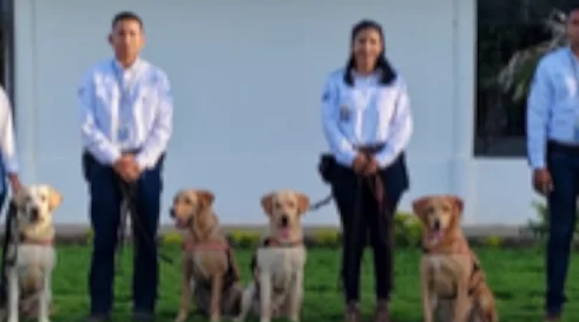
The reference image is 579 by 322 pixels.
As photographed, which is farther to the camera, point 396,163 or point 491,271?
point 491,271

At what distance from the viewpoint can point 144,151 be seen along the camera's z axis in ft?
24.5

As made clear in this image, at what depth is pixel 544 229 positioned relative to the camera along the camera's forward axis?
447 inches

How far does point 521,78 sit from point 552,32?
2.45 ft

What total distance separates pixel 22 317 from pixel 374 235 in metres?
2.11

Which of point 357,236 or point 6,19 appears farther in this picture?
point 6,19

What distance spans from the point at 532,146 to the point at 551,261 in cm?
71

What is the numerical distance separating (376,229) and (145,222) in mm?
1337

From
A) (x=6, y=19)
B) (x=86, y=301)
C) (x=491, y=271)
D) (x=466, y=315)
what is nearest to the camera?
(x=466, y=315)

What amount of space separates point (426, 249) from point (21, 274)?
2290mm

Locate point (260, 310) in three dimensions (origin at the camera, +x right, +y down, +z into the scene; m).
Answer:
(-0.17, 0.87, 7.68)

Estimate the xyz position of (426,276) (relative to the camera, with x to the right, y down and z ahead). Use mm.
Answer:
(757, 640, 7329)

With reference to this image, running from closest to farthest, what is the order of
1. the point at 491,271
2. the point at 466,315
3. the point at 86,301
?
the point at 466,315
the point at 86,301
the point at 491,271

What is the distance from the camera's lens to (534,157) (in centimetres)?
760

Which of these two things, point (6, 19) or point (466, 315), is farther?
point (6, 19)

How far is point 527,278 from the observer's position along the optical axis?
9.93m

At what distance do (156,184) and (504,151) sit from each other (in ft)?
18.6

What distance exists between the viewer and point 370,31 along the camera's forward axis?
24.5 ft

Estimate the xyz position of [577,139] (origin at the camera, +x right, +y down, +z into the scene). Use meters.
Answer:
(1.64, -0.12, 7.58)

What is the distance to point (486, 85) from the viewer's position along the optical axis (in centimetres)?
1248

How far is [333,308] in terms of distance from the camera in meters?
8.46

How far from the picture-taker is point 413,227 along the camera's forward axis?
11665 mm

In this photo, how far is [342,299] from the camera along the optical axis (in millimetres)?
8810
